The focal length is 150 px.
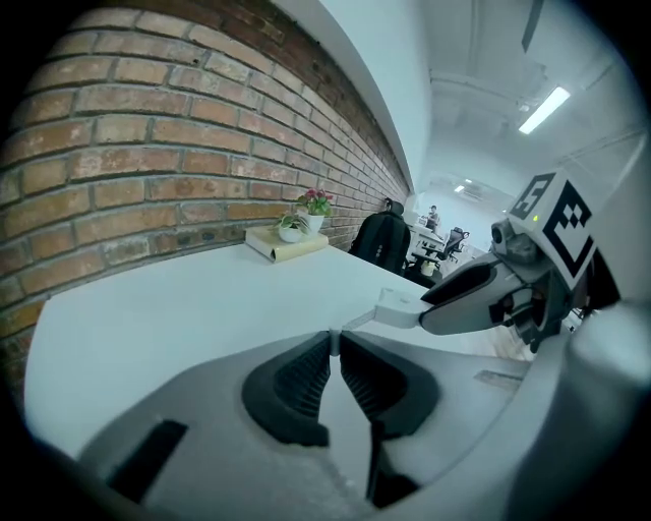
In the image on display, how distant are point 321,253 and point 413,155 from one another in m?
1.677

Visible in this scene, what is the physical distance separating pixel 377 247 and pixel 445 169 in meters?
2.969

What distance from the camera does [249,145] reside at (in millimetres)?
314

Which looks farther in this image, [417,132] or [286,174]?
[417,132]

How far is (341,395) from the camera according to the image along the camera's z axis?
0.141 meters

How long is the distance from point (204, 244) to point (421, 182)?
3556mm

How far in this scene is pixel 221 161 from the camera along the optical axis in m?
0.278

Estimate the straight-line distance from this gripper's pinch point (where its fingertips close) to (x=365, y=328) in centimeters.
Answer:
15.6

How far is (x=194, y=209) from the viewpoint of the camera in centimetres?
27.4

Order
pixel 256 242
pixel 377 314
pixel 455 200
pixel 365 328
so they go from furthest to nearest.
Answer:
pixel 455 200
pixel 256 242
pixel 365 328
pixel 377 314

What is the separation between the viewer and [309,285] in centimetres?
32.0

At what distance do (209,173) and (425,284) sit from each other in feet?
5.281

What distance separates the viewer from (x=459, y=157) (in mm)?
2129

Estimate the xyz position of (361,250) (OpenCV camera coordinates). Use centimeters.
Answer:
(18.6, -4.1, 89.1)

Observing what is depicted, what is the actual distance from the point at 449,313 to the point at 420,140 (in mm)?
2256

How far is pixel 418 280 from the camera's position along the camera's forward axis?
1331mm

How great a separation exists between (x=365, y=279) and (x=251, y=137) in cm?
47.7

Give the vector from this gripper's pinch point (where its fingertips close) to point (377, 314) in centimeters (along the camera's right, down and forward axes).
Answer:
(4.1, 0.5, 3.7)

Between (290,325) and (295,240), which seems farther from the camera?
(295,240)

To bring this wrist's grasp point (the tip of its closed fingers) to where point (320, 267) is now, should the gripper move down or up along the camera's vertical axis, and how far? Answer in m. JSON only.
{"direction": "up", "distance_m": 0.029}

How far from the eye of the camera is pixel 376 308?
0.147 metres

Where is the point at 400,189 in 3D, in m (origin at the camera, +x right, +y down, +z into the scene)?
(1.028, -0.999, 2.031)

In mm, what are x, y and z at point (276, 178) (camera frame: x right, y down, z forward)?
(-166, -244, 428)

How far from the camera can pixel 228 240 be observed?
0.379 m

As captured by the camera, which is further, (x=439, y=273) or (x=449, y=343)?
(x=439, y=273)

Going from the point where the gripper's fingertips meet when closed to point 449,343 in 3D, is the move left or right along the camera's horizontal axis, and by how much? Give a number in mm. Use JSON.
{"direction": "right", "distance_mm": 226}

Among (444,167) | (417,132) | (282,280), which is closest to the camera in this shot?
(282,280)
